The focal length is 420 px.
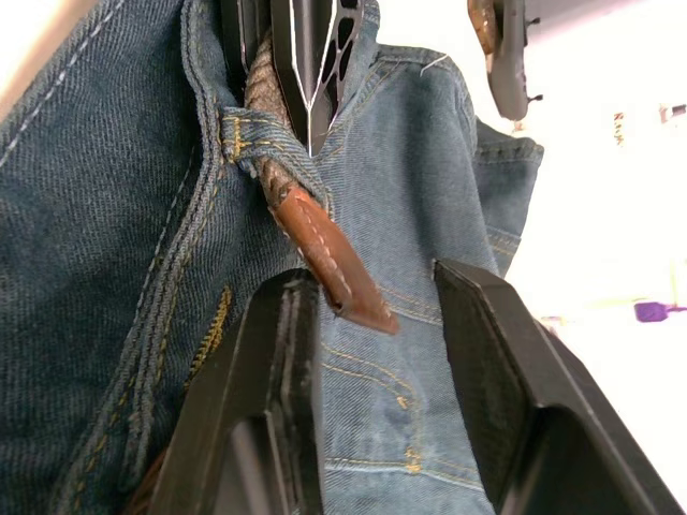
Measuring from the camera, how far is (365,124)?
214 mm

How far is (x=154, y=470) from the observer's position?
0.077 m

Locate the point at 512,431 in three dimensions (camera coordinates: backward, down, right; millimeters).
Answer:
(-61, 25, 25)

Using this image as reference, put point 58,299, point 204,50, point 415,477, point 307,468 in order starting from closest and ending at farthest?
point 307,468 → point 58,299 → point 204,50 → point 415,477

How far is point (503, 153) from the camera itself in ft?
1.008

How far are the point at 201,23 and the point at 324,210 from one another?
6.5 cm

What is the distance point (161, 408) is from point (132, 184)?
0.051 m

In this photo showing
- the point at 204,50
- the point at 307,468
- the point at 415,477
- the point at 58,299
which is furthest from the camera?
the point at 415,477

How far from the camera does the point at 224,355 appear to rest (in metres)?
0.065

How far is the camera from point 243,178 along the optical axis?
10.0 cm

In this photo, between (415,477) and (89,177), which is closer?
(89,177)

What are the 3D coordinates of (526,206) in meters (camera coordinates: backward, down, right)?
(-0.298, -0.036, 0.129)

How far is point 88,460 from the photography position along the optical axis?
0.076 m

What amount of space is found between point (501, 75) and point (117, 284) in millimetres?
555

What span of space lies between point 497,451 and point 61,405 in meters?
0.078

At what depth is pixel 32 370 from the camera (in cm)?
7.7

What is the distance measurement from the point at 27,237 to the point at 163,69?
56 mm

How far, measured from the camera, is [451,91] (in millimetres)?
245

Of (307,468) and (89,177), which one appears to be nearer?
(307,468)

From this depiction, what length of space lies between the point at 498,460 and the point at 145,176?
95mm

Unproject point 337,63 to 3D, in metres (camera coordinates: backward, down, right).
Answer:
(-0.125, -0.058, -0.002)

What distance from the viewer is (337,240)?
9.1cm

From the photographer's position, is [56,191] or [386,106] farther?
[386,106]
